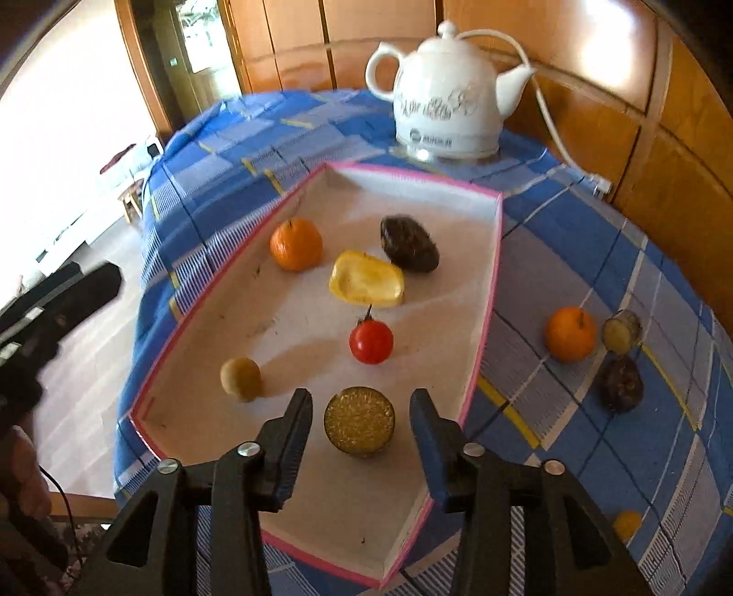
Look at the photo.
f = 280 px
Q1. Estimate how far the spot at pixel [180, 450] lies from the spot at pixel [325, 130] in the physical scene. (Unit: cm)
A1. 45.8 centimetres

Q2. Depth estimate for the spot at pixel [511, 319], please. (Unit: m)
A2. 0.186 metres

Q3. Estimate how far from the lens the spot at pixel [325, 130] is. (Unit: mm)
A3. 374 millimetres

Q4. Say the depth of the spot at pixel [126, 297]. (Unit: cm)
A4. 104.8 centimetres

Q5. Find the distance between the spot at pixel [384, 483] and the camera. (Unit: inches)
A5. 5.4 inches

